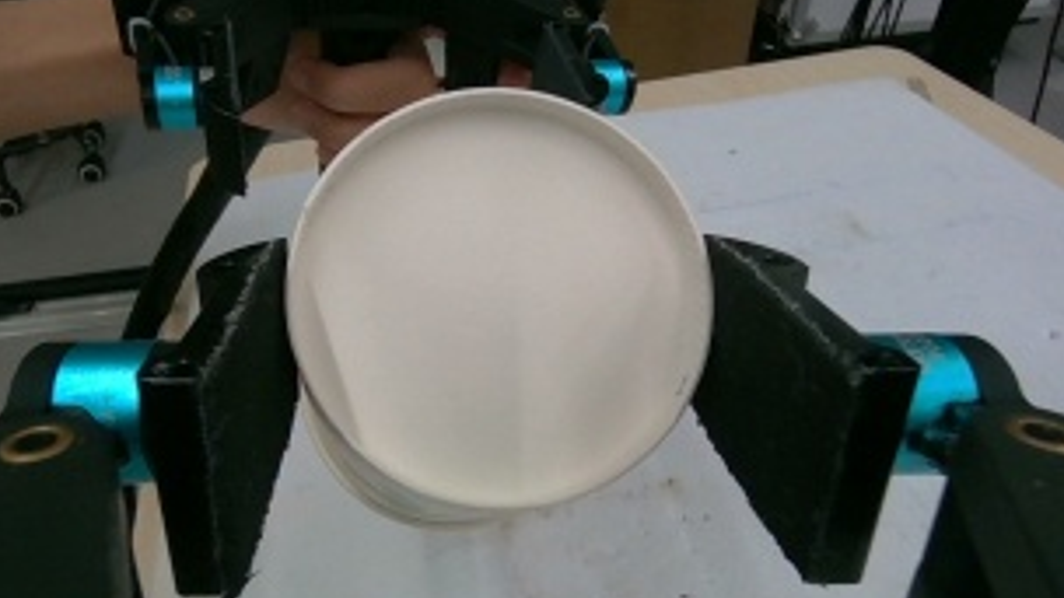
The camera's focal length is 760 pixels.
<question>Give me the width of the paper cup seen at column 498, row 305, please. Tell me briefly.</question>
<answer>I'd put it at 5.4cm.</answer>
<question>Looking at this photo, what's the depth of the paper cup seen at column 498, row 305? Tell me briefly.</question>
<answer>I'd say 10.1cm.</answer>
